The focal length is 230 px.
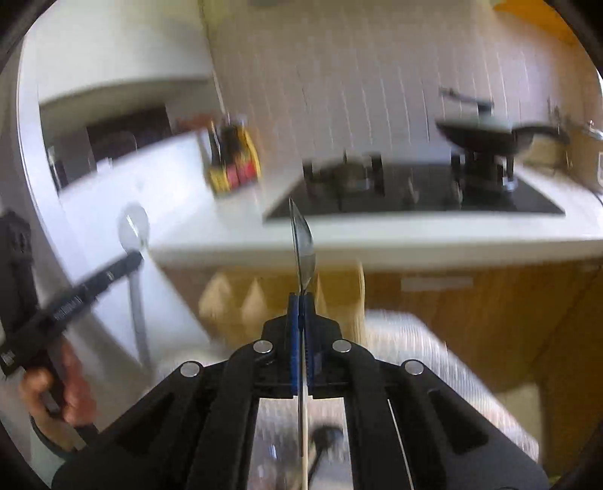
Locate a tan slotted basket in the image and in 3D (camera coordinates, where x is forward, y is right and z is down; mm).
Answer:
(264,298), at (292, -46, 68)

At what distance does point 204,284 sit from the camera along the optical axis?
0.56 m

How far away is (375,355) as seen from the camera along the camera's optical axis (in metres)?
0.29

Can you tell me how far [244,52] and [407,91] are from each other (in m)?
0.67

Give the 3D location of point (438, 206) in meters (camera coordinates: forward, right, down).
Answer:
(0.386, 0.265, -0.074)

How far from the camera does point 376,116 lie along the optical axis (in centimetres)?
72.6

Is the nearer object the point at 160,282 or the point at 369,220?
the point at 369,220

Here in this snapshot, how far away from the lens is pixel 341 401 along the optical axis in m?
0.24

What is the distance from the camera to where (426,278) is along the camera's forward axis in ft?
1.18

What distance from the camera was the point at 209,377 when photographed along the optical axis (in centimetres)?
6.6

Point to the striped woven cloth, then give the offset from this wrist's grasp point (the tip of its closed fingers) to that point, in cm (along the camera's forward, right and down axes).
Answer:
(433, 351), offset (13.2, 18.6, 11.1)

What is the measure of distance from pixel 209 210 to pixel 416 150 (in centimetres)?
76.5

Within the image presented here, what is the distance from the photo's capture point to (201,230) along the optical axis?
547mm

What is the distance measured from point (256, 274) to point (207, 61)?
994mm

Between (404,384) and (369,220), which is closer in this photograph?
(404,384)

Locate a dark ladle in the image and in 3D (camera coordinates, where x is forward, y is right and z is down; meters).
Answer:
(326, 437), at (0.201, 0.031, 0.225)

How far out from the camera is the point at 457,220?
13.31 inches

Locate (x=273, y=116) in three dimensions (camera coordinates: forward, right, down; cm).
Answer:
(83.4, -11.1, -52.3)

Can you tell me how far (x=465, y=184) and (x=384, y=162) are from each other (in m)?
0.32

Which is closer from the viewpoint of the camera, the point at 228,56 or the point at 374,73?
the point at 374,73
